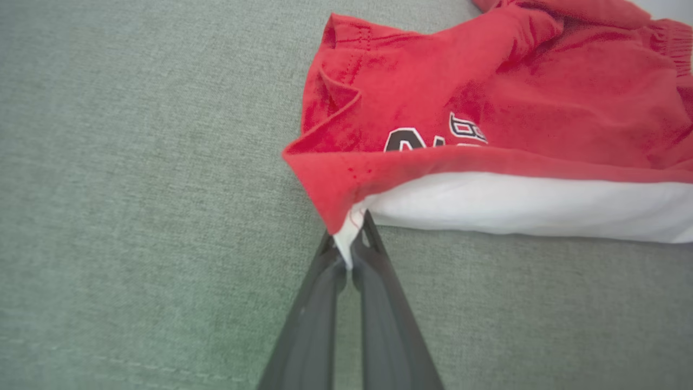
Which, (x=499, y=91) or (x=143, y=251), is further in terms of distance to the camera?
(x=499, y=91)

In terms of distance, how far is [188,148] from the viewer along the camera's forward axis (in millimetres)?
118

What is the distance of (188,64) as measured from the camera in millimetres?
139

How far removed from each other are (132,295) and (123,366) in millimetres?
25

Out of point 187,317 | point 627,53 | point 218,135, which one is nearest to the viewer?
point 187,317

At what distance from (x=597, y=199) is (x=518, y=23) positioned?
10.1 centimetres

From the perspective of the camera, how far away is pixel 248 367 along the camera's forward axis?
3.83 inches

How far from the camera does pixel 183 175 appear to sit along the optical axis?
0.113 m

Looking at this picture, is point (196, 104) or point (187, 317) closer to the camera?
point (187, 317)

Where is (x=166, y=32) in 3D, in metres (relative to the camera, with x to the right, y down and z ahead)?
(-0.103, -0.100, 0.147)

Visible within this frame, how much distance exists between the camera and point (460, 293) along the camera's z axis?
115 millimetres

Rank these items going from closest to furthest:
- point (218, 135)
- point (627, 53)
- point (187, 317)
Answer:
point (187, 317) → point (218, 135) → point (627, 53)

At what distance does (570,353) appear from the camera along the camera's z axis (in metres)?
0.111

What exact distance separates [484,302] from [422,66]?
11.7cm

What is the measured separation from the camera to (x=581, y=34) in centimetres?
15.7

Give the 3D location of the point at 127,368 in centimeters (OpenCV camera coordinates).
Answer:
(-7.9, 5.8, 9.1)

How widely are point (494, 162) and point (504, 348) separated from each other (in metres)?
0.079

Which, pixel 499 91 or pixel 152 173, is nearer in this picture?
pixel 152 173

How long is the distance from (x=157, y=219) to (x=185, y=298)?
3.4cm

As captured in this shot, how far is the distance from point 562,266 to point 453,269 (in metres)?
0.056

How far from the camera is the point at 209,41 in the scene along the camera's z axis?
0.491 ft

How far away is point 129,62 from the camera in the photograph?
13.3 centimetres

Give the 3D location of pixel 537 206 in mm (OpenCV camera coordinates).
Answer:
(85, 0, 115)
